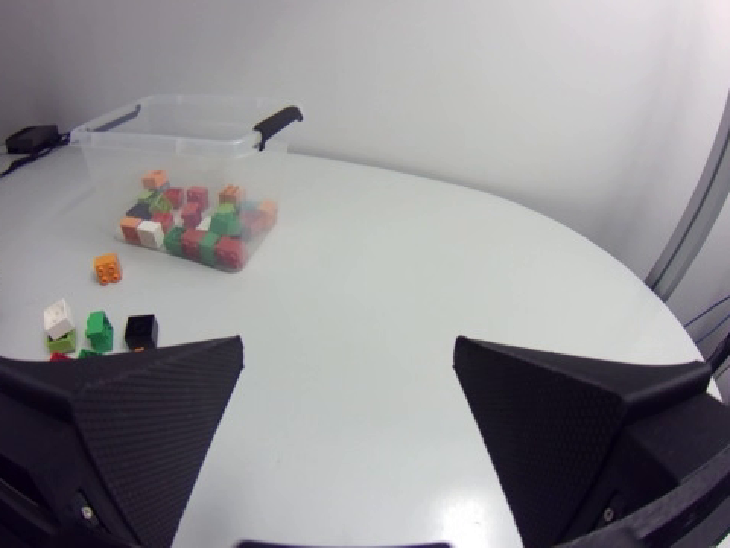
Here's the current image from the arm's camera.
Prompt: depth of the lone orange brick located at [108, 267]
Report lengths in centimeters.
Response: 34.3cm.

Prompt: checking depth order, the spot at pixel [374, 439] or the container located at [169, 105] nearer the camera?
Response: The spot at pixel [374, 439].

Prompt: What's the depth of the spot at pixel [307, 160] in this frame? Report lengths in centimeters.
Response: 70.0cm.

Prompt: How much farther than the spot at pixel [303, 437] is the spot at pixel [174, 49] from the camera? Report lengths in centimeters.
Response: 32.2cm.

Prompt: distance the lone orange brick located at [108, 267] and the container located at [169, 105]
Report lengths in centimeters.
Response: 27.0cm.

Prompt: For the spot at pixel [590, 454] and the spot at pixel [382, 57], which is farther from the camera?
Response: The spot at pixel [382, 57].

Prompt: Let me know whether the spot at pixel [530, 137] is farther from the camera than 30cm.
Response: Yes.

